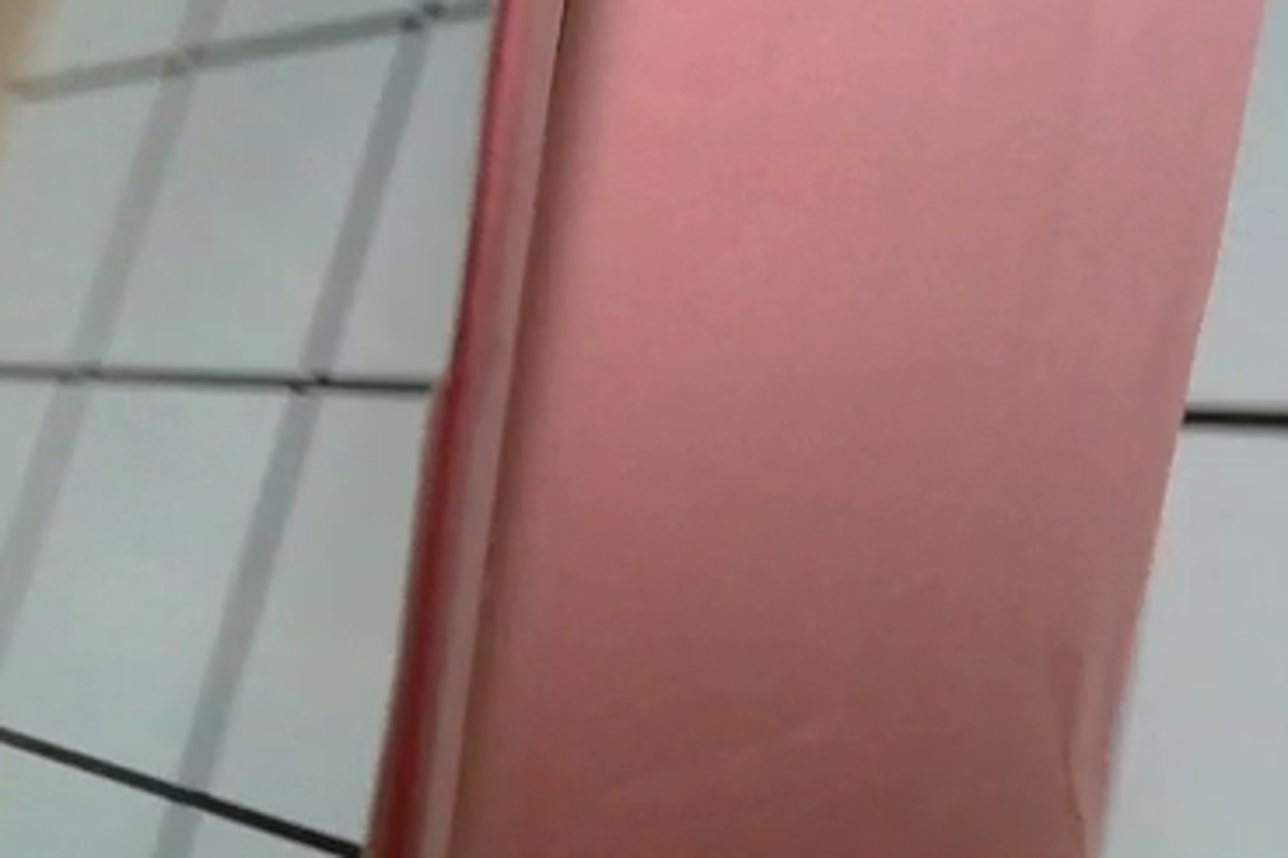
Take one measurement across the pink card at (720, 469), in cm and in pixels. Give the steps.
Real span ≈ 4.3 cm
Opposite edges: (436, 429), (1153, 532)
Apparent span = sqrt((1153 - 436)^2 + (532 - 429)^2) = 724 px
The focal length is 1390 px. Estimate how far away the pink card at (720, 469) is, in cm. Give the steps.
Depth = focal length * real span / apparent span = 1390 * 4.3 / 724 = 8.3 cm
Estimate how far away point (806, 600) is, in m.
0.08
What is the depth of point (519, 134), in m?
0.07
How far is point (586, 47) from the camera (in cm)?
7.6
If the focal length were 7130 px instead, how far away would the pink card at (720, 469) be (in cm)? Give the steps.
Depth = focal length * real span / apparent span = 7130 * 4.3 / 724 = 42.3 cm
